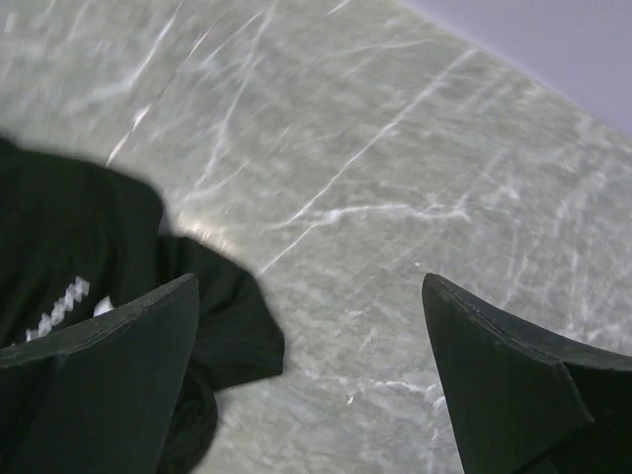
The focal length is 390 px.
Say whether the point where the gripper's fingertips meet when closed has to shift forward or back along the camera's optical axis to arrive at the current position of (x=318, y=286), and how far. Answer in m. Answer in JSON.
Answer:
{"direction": "forward", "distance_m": 0.245}

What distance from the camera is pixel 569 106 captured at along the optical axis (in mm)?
462

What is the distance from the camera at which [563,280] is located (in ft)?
1.38

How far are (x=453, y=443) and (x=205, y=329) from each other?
266 mm

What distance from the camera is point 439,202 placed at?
1.392ft

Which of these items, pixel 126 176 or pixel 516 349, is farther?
pixel 126 176

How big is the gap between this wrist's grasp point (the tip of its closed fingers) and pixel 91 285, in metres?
0.25

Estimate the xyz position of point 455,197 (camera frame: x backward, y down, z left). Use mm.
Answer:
(-427, -41, -145)

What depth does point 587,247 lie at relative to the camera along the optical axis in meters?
0.43

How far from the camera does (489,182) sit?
434 mm

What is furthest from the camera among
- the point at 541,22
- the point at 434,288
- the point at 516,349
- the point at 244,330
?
the point at 541,22

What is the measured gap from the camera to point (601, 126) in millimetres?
461

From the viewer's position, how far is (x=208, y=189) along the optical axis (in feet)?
1.32

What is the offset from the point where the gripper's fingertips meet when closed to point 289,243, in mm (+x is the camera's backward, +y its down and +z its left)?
(-251, -10, 30)

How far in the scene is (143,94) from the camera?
0.42m

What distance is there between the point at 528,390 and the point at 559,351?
0.01 m

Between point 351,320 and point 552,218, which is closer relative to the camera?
point 351,320

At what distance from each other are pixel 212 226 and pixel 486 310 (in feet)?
1.09

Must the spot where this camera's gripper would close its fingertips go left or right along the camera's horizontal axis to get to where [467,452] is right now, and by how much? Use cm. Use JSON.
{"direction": "right", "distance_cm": 4.4}

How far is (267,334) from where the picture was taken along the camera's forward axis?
37.2 cm

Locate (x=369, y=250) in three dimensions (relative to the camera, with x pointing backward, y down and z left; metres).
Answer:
(-0.407, 0.016, -0.048)

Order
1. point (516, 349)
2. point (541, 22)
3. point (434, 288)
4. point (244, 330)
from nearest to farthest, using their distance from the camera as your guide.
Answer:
point (516, 349)
point (434, 288)
point (244, 330)
point (541, 22)

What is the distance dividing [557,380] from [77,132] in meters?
0.47

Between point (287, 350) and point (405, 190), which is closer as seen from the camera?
point (287, 350)

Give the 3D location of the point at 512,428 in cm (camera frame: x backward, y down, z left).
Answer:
(-7.9, 4.0, -3.9)

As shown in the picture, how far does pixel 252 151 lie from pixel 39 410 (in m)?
0.37

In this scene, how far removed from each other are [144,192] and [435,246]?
0.997 feet
